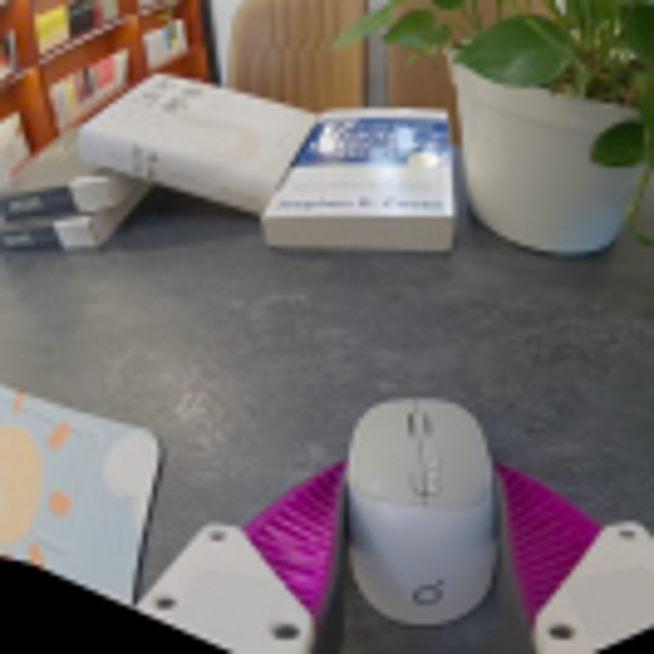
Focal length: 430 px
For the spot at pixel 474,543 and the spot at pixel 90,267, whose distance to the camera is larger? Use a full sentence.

For the spot at pixel 474,543 versus the spot at pixel 90,267, the deeper object is the spot at pixel 90,267.

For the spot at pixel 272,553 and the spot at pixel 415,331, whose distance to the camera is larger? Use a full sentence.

For the spot at pixel 272,553 versus the spot at pixel 415,331, the deeper object is the spot at pixel 415,331.

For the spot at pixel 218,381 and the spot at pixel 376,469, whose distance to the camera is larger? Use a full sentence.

For the spot at pixel 218,381 versus the spot at pixel 376,469, the deeper object is the spot at pixel 218,381.

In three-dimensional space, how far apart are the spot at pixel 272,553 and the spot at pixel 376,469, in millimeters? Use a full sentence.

The actual distance between the spot at pixel 272,553 and the spot at pixel 376,469 is close to 46 millimeters.

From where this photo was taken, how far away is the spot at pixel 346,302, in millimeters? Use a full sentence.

From the viewpoint of this photo, the spot at pixel 346,302 is 278 millimeters away.

